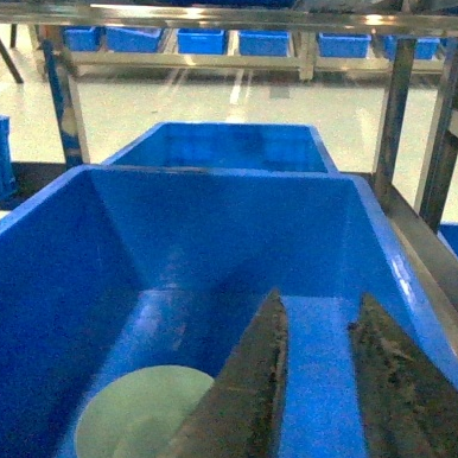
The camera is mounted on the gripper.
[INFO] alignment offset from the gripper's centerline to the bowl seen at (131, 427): left by 14cm and down by 32cm
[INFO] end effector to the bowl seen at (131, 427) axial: 18cm
